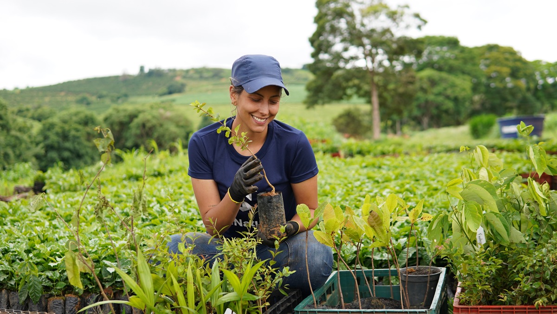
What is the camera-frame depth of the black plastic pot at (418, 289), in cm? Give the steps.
Edges: (423, 266), (423, 308)
Actual size parallel to the image plane ≈ 18.1 cm
Size in pixels = 308 − 266 = 42 px
Focal length ≈ 460 px
Depth = focal length × actual size ÷ size in pixels = 460 × 18.1 ÷ 42 = 198.2 cm
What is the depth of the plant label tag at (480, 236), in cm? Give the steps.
Edges: (479, 226), (482, 244)
Actual size parallel to the image plane ≈ 7.3 cm
Size in pixels = √((482 − 479)² + (244 − 226)²) = 18 px
Depth = focal length × actual size ÷ size in pixels = 460 × 7.3 ÷ 18 = 186.6 cm
